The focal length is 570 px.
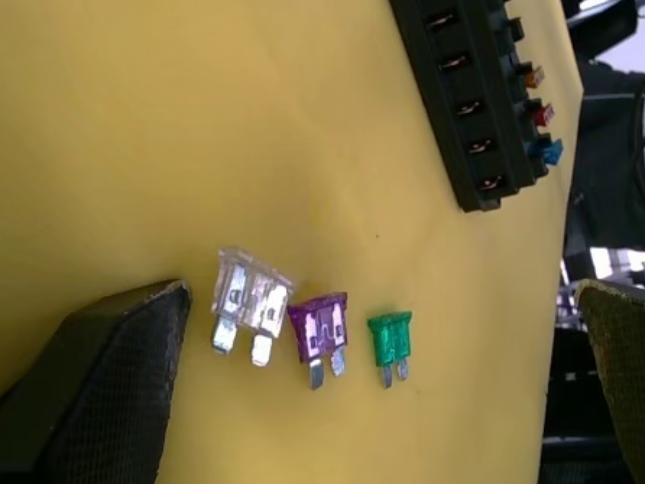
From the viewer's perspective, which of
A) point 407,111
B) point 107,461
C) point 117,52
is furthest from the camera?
point 407,111

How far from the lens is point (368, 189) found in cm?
15.8

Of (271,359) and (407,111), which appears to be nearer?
(271,359)

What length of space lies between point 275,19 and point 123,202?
65 millimetres

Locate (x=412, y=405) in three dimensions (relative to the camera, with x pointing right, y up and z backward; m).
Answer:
(0.025, -0.045, -0.158)

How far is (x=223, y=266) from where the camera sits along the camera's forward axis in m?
0.10

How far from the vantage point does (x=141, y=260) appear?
3.60 inches

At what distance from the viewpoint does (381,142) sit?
0.17 m

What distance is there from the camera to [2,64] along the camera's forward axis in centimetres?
7.6

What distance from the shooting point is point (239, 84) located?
0.12m

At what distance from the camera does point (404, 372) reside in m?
0.15

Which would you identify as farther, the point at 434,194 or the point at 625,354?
the point at 434,194

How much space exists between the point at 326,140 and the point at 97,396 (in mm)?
93

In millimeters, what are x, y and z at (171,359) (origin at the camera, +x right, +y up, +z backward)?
(-23, -17, -85)

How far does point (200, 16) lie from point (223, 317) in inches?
2.26

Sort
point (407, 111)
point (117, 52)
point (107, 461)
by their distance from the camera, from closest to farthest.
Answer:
point (107, 461) → point (117, 52) → point (407, 111)

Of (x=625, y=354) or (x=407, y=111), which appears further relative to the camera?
(x=407, y=111)

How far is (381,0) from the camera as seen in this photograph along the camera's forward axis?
194 mm

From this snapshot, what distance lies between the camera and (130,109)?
9.3 cm

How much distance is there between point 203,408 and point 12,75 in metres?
0.06

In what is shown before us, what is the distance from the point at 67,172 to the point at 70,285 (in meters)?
0.02

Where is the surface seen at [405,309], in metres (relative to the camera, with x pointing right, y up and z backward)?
(0.024, -0.020, -0.165)
